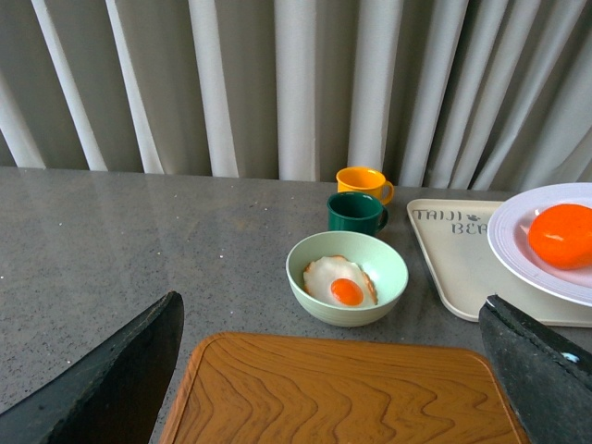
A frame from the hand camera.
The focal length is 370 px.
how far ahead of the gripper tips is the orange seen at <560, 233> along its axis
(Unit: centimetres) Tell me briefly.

It's 28.0 cm.

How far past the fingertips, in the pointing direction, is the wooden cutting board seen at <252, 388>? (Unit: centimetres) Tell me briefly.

12.9 cm ahead.

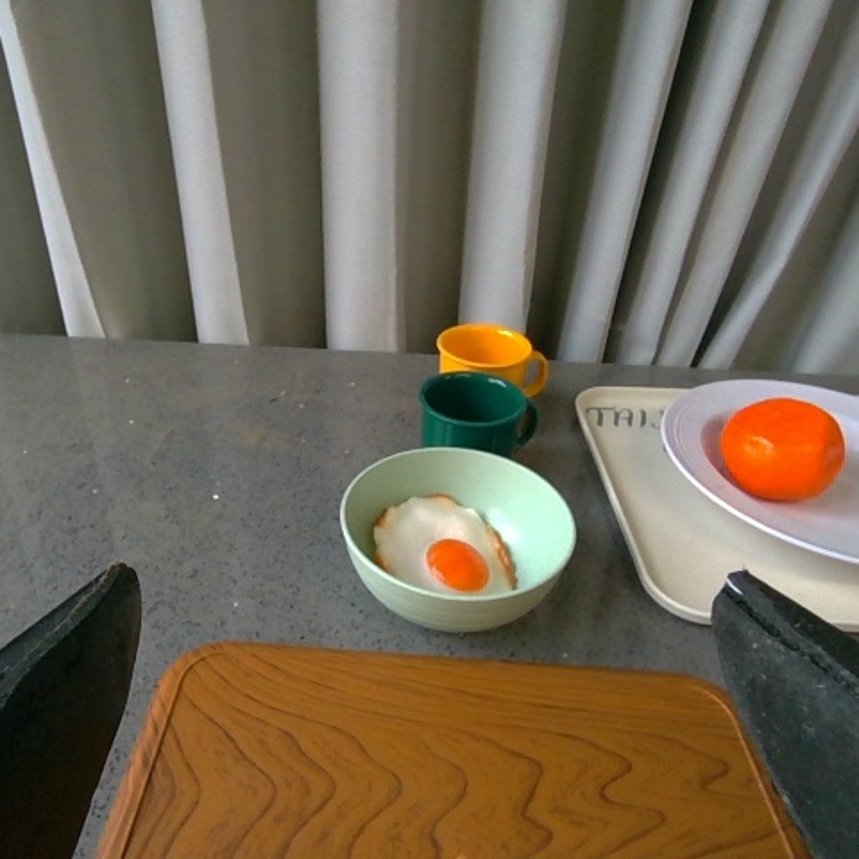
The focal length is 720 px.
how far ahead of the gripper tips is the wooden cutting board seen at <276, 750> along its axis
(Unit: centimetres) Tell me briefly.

It's 12.9 cm.

